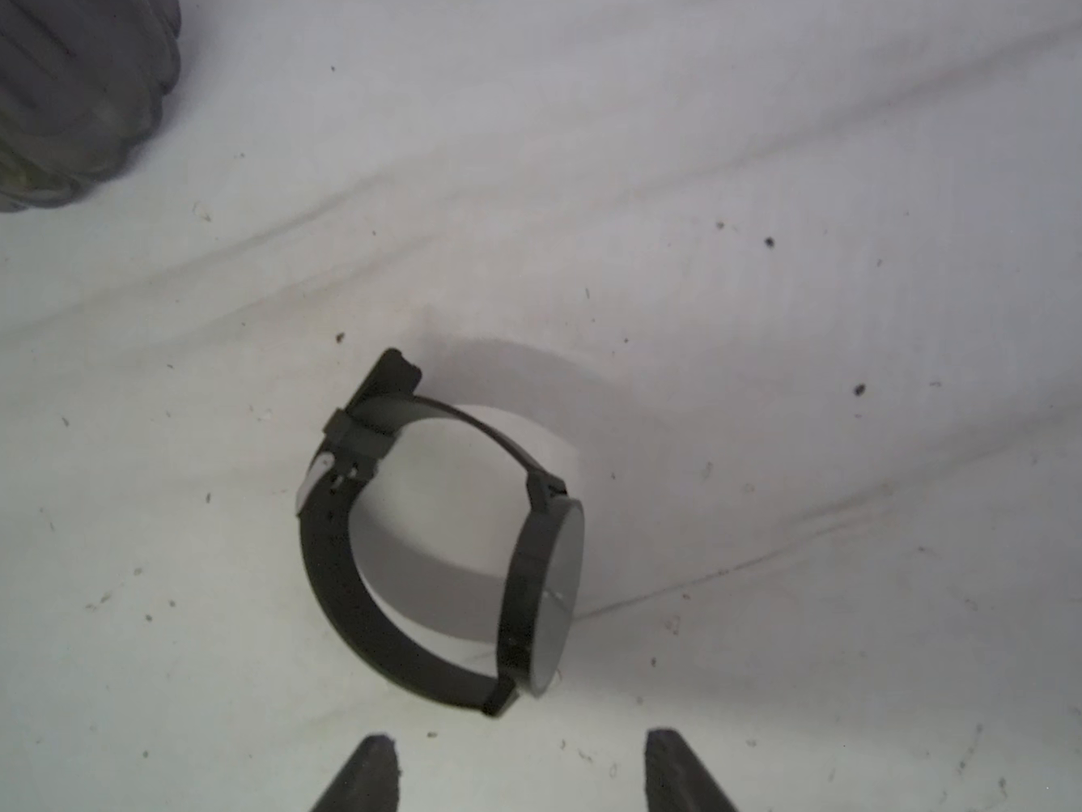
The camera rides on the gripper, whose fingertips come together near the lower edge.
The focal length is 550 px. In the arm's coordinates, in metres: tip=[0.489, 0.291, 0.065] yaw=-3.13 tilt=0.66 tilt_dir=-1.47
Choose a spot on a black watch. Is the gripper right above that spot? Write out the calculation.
Black watch: at (546, 583)
Going straight down, the gripper lands at: (528, 701)
Offset right in the image ≈ 0.005 m
Offset up in the image ≈ 0.029 m
Image right, in the arm's axes = (cos(yaw), sin(yaw)) = (cos(-3.13), sin(-3.13)) = (-1.000, -0.012)
Image up, in the arm's axes = (-sin(yaw), cos(yaw)) = (0.012, -1.000)
Move = offset right × image right + offset up × image up = 0.005 × (-1.000, -0.012) + 0.029 × (0.012, -1.000) = (-0.005, -0.029) m
Goal = tip + move = (0.489, 0.291) + (-0.005, -0.029) = (0.484, 0.262) m
Length of the move = √((-0.005)² + (-0.029)²) = 0.029 m
Lined up (within 0.02 m)? 0.029 ≥ 0.02, so no
